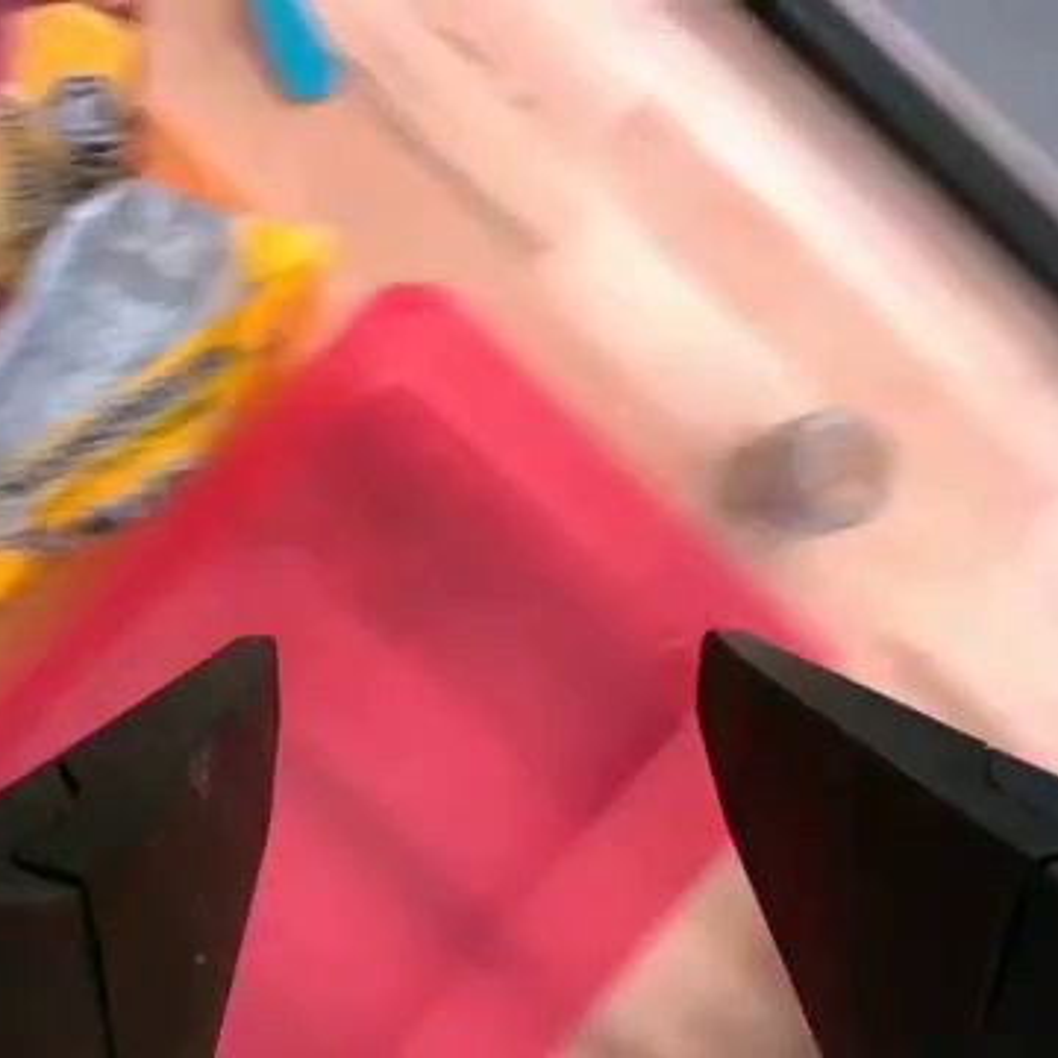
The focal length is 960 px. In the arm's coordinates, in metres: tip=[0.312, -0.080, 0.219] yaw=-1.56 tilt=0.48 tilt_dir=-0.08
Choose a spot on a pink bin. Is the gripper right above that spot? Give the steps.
Pink bin: pixel (456, 650)
Spot straight below the gripper: (421, 661)
Error right in the picture ≈ 0.013 m
Error up in the picture ≈ 0.004 m
Picture right, in the arm's axes = (cos(yaw), sin(yaw)) = (cos(-1.56), sin(-1.56)) = (0.011, -1.000)
Picture up, in the arm's axes = (-sin(yaw), cos(yaw)) = (1.000, 0.011)
Move = error right * picture right + error up * picture up = 0.013 * (0.011, -1.000) + 0.004 * (1.000, 0.011) = (0.004, -0.013) m
Goal = tip + move = (0.312, -0.080) + (0.004, -0.013) = (0.316, -0.093) m
Distance to move = sqrt(0.004^2 + (-0.013)^2) = 0.014 m
Lined up (within 0.02 m)? 0.014 < 0.02, so yes
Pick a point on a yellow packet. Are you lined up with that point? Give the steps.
Yellow packet: pixel (116, 368)
Spot straight below the gripper: (421, 661)
Error right in the picture ≈ -0.087 m
Error up in the picture ≈ 0.080 m
Picture right, in the arm's axes = (cos(yaw), sin(yaw)) = (cos(-1.56), sin(-1.56)) = (0.011, -1.000)
Picture up, in the arm's axes = (-sin(yaw), cos(yaw)) = (1.000, 0.011)
Move = error right * picture right + error up * picture up = -0.087 * (0.011, -1.000) + 0.080 * (1.000, 0.011) = (0.079, 0.088) m
Goal = tip + move = (0.312, -0.080) + (0.079, 0.088) = (0.391, 0.008) m
Distance to move = sqrt(0.079^2 + 0.088^2) = 0.118 m
Lined up (within 0.02 m)? 0.118 >= 0.02, so no
